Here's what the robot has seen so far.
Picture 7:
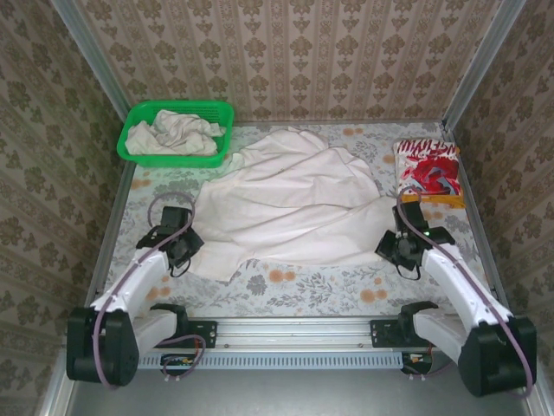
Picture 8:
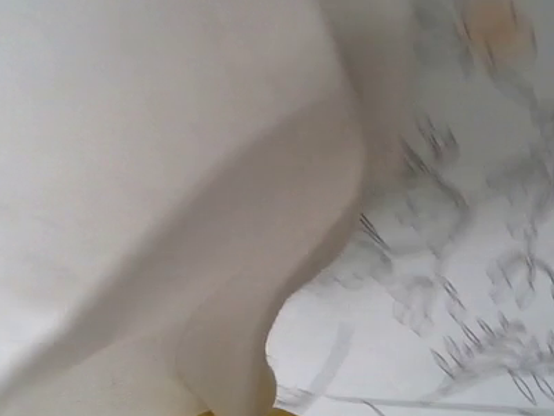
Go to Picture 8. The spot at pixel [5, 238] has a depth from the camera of 0.15 m.
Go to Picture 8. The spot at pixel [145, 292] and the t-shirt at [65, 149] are 0.05 m apart.
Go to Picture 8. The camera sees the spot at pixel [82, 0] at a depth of 0.14 m.
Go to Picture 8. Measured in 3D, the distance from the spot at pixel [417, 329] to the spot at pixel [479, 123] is 0.05 m.
